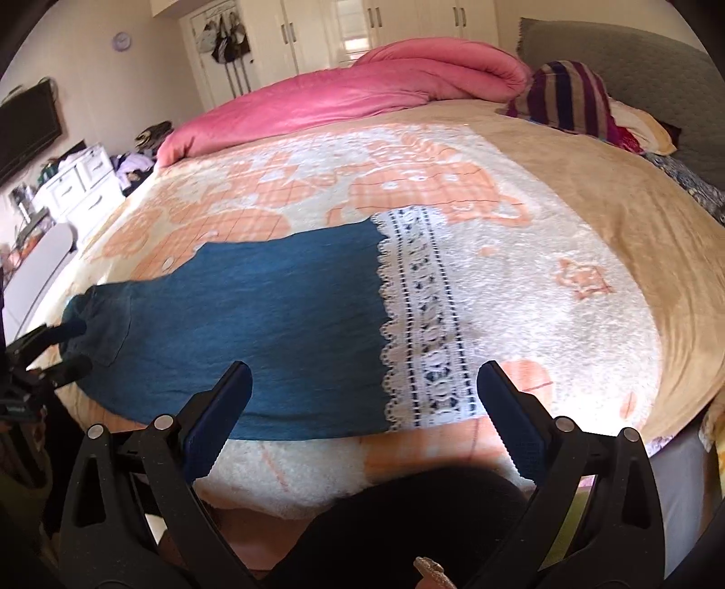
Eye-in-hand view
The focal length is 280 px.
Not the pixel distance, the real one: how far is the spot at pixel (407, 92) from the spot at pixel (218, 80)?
Taking depth into account, the spot at pixel (407, 92) and the spot at pixel (218, 80) are 312.9 cm apart.

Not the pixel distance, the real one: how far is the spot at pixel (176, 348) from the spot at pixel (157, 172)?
Taking depth into account, the spot at pixel (176, 348) and the spot at pixel (157, 172) are 111.4 cm apart.

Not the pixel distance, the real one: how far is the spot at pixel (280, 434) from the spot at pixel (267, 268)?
Taking depth into account, the spot at pixel (280, 434) and the spot at pixel (267, 268) are 16.8 cm apart.

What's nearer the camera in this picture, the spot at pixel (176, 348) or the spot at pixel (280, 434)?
In the comparison between the spot at pixel (176, 348) and the spot at pixel (280, 434), the closer to the camera is the spot at pixel (280, 434).

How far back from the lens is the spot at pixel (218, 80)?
From where the picture was taken, the spot at pixel (218, 80) is about 240.2 cm away.

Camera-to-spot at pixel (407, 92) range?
The estimated depth of the spot at pixel (407, 92) from the camera is 83.4 cm.

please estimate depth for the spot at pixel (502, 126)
Measured from the camera, the spot at pixel (502, 126) is 61.1 cm away.

